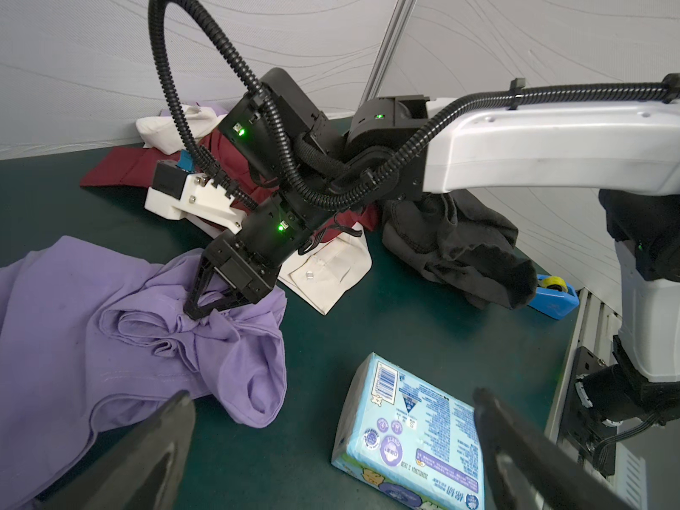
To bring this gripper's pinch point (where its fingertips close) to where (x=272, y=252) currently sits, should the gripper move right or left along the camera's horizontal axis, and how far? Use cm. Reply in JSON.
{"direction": "left", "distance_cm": 5.8}

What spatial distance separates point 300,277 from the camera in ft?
1.360

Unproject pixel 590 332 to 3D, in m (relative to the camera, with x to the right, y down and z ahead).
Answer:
(0.517, 0.150, 0.603)

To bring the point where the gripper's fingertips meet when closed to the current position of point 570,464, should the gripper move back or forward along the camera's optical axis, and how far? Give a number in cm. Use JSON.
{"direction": "back", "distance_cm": 2.9}

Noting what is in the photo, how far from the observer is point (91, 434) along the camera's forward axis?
0.748 ft

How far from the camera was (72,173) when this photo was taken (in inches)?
15.07

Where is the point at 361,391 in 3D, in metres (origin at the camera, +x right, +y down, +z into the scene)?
(0.022, 0.131, 0.298)

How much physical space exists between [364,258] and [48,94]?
47.3 cm

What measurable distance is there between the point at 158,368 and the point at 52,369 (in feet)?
0.254

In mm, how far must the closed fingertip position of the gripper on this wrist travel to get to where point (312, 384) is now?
259

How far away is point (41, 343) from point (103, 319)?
4.7 cm

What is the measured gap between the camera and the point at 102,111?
1.313 feet

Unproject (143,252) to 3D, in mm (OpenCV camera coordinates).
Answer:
(-248, -3, 353)

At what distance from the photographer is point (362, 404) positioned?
0.284 metres

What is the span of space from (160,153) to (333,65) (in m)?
0.475

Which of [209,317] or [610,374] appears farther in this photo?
[610,374]

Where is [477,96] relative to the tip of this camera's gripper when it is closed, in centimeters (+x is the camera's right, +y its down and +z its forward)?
(9.5, -14.8, 9.6)

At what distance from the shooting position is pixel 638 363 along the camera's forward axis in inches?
13.36

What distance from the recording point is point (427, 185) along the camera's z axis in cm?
21.1

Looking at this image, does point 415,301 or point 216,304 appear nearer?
point 216,304

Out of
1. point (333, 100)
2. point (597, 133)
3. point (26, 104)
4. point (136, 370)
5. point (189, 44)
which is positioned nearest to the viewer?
point (597, 133)

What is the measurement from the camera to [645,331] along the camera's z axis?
1.003 ft

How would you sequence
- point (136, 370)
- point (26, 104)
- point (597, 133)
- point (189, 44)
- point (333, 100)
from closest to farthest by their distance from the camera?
1. point (597, 133)
2. point (136, 370)
3. point (26, 104)
4. point (189, 44)
5. point (333, 100)

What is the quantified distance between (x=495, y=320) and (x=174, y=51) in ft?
2.197

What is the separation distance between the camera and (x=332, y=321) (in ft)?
1.299

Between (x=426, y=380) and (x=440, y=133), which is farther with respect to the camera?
(x=426, y=380)

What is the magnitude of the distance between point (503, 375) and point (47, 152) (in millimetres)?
730
